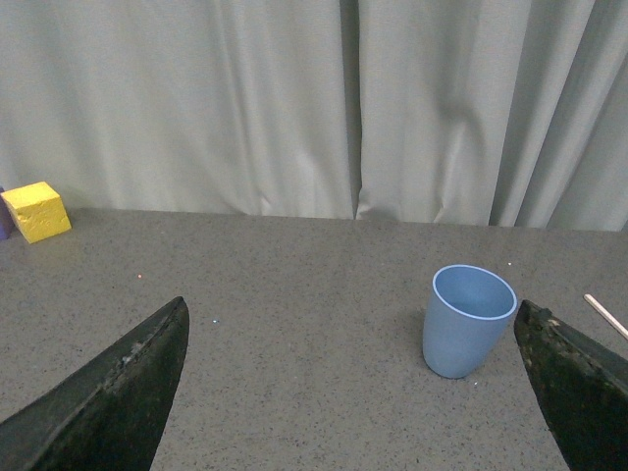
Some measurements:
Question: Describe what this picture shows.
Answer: Two black gripper fingers reach over a dark grey speckled surface with a blue cup on the right, a thin pale stick at the right edge, a yellow block at the far left beside a partly visible purple object, and a light grey curtain behind.

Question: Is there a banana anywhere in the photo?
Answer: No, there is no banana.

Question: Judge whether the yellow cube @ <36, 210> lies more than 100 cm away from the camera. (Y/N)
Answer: N.

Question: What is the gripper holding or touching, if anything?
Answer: Nothing; it looks empty.

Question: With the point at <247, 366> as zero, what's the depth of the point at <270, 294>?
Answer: ~9.4 cm.

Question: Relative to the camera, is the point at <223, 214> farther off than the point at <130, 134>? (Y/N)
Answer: Y.

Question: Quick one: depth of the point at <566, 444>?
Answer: ~8.3 cm.

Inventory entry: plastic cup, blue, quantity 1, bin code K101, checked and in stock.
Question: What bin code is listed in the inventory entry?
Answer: K101

